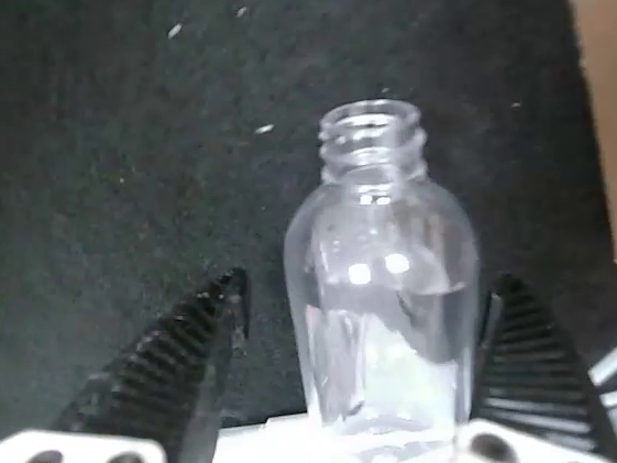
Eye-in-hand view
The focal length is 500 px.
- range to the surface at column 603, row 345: 15 cm
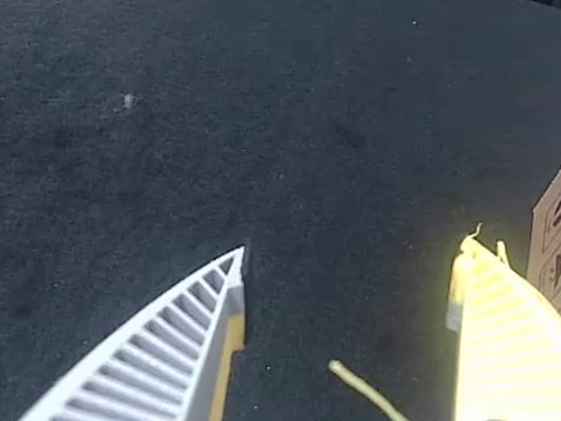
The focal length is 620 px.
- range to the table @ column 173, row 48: 38 cm
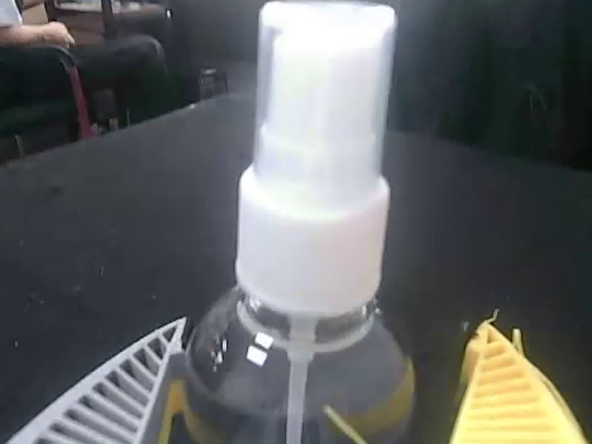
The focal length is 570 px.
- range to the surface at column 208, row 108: 55 cm
